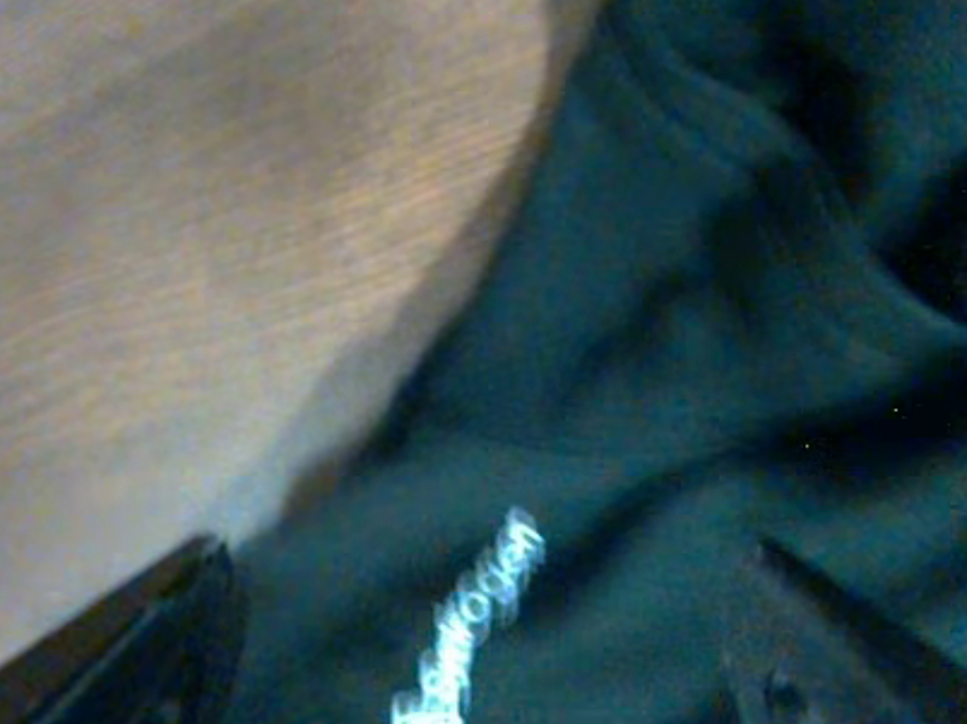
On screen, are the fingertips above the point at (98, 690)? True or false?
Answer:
True.
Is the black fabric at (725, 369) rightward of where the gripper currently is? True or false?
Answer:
True.
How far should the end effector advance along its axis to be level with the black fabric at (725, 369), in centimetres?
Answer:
9.3 cm.
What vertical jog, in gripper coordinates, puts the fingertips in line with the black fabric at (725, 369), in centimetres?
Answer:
2.5 cm down.
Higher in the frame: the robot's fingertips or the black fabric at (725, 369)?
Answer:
The black fabric at (725, 369).
